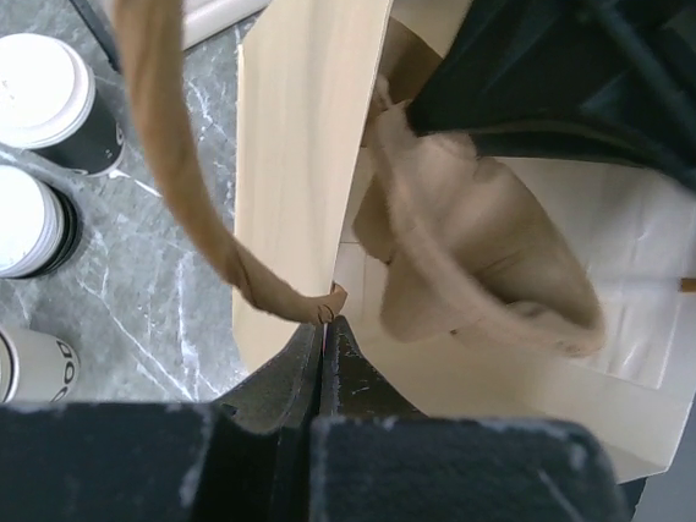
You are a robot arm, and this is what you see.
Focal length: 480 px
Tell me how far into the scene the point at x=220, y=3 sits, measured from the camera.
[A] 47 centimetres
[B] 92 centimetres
A

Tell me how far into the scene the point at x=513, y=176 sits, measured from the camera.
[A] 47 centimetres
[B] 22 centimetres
B

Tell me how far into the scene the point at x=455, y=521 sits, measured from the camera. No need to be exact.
3 centimetres.

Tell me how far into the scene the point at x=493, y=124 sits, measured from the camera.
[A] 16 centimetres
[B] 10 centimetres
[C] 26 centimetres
A

